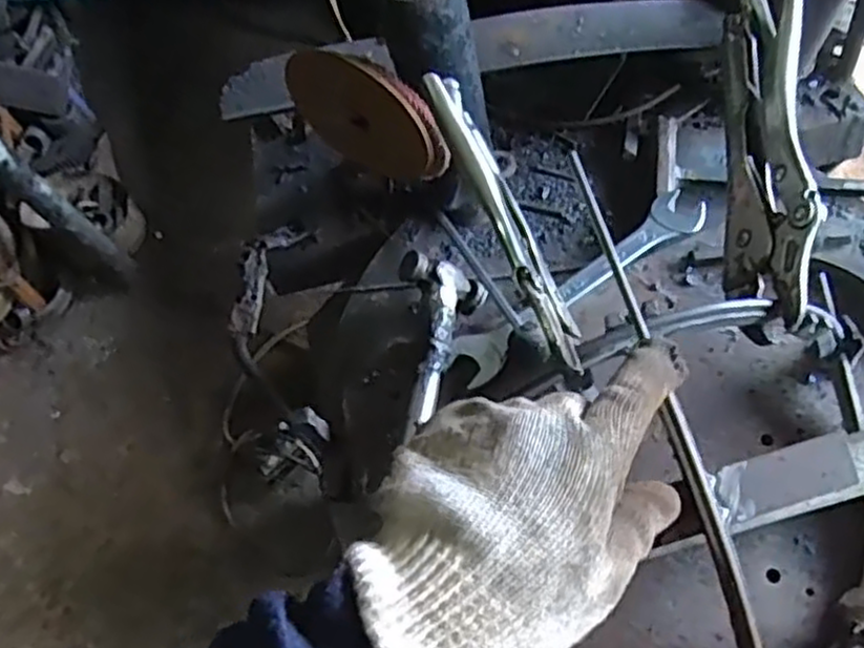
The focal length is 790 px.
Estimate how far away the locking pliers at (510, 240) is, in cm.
40.6
